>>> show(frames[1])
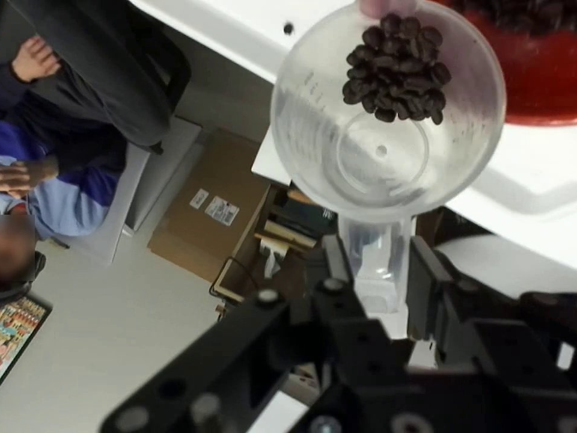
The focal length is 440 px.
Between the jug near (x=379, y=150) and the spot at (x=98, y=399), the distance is 2126 millimetres.
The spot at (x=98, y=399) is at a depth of 1933 millimetres.
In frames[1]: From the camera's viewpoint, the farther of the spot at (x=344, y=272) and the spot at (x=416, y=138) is the spot at (x=416, y=138).
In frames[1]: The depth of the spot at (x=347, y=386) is 85 millimetres.
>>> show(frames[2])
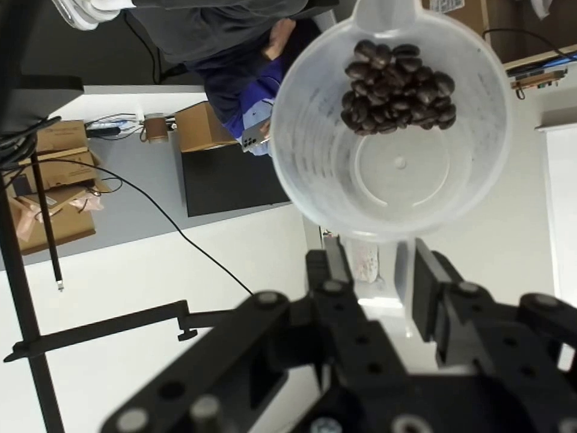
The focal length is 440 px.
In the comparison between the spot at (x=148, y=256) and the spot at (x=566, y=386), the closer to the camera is the spot at (x=566, y=386).
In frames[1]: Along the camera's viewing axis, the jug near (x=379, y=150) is 179 millimetres out.
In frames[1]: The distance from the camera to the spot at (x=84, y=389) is 1954 millimetres.
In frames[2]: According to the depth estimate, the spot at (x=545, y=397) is 78 millimetres from the camera.
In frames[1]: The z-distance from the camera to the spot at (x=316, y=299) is 125 millimetres.
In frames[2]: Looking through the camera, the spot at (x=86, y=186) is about 1832 millimetres away.
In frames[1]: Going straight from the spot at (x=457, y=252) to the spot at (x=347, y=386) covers 1331 millimetres.
